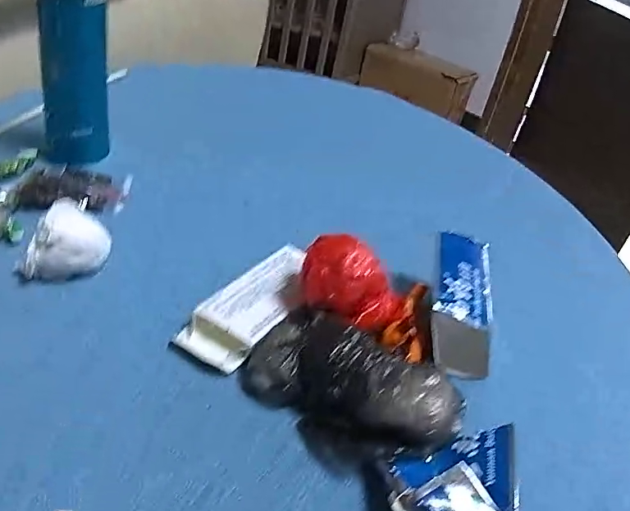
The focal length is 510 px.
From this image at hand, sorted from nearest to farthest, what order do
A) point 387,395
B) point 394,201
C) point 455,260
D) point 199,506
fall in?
point 199,506 → point 387,395 → point 455,260 → point 394,201

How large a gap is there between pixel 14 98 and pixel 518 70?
231.6 centimetres

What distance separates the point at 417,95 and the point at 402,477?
213.6cm

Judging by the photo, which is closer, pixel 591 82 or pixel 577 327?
pixel 577 327

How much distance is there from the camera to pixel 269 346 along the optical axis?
10.84 inches

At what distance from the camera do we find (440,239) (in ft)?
1.16

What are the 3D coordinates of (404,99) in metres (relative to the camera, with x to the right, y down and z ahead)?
(0.414, -0.718, 2.189)

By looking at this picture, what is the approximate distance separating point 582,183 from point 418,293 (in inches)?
80.12

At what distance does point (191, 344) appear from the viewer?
11.27 inches

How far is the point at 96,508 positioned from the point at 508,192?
1.872 feet

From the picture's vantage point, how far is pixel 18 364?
25.5 cm

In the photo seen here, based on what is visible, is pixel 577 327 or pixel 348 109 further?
pixel 348 109

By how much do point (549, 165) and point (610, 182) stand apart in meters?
0.43

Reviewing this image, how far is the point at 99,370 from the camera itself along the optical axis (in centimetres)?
26.6

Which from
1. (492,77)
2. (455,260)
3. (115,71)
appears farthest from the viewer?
(492,77)

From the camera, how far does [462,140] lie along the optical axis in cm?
71.2

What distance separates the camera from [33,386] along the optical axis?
0.807 ft

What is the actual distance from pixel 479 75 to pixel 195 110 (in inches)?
86.11

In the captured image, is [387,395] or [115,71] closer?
[387,395]

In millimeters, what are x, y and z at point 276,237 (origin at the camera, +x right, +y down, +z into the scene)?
(-31, -15, 405)

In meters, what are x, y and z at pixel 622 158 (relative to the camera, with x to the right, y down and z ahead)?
(1.237, -0.471, 1.750)

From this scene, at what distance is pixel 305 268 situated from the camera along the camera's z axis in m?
0.30

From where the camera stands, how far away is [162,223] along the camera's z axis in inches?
15.39
